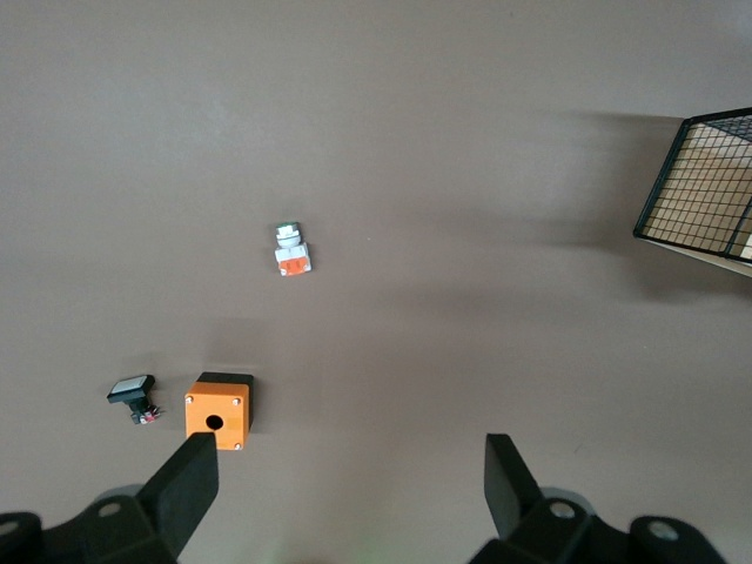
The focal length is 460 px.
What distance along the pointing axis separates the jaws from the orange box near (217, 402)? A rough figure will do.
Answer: approximately 0.39 m
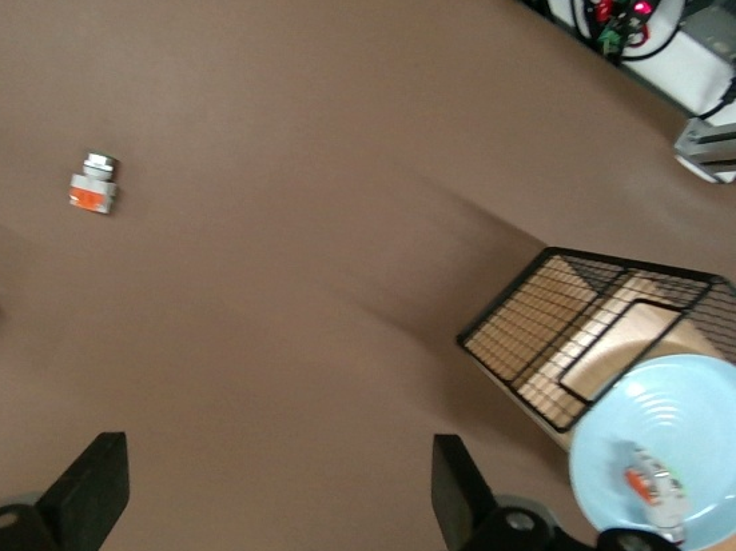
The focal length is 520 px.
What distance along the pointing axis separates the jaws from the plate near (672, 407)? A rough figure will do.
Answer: approximately 0.29 m
